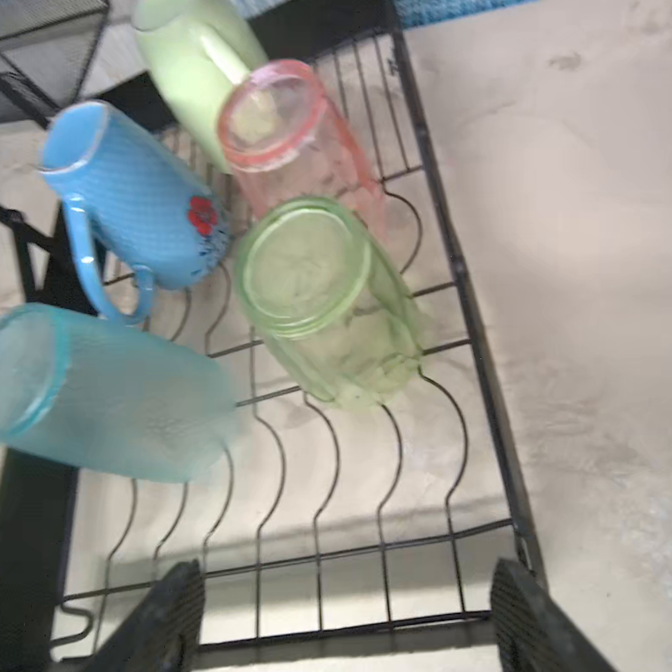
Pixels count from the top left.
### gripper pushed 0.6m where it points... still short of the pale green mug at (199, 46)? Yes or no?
No.

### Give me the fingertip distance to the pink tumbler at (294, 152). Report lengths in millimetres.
Approx. 196mm.

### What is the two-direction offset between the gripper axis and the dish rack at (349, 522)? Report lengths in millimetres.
Right 1mm and down 111mm.

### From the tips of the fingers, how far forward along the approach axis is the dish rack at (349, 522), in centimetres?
Approx. 12.1cm.

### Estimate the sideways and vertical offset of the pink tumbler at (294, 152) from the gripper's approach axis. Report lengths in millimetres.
Left 28mm and up 71mm.

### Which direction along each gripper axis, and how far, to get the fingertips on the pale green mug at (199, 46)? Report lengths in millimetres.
Left 95mm, up 124mm and forward 262mm.

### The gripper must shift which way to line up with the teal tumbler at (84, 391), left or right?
Left.

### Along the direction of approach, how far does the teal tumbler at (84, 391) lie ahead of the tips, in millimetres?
Approx. 105mm.

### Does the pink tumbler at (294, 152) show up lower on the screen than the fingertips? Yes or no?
No.

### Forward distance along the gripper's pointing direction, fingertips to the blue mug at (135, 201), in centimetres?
Approx. 21.4cm.

